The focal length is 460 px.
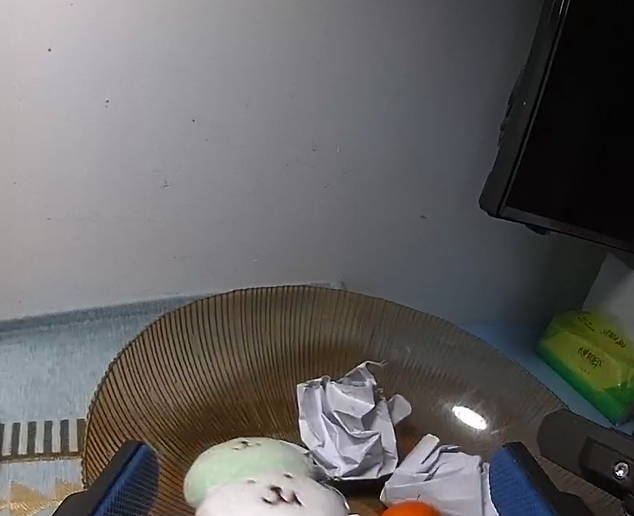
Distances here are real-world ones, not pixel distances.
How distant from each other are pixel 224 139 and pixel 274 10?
0.09 meters

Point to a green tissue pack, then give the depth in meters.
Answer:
(603,362), 0.394 meters

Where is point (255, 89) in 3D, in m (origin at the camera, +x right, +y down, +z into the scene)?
(-0.040, -0.110, 0.280)

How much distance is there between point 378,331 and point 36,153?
25.3 cm

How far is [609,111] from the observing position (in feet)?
0.87

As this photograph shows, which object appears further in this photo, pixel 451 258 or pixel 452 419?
pixel 451 258

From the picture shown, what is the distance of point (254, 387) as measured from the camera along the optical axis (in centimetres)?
26.7

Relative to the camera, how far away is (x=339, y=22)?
0.28 m

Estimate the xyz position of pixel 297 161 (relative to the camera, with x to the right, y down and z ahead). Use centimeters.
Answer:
(-1.4, -6.9, 31.7)

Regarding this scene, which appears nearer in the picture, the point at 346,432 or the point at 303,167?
the point at 346,432

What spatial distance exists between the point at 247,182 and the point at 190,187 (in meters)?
0.04

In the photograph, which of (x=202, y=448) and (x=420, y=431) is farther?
(x=420, y=431)

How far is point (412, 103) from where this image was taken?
13.13 inches

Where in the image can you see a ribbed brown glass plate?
(249, 345)

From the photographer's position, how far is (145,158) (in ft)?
0.88

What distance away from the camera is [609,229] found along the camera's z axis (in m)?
0.33

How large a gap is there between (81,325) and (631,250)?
48.1 centimetres

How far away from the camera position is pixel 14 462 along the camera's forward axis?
190 millimetres

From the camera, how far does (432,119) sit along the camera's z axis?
348 mm
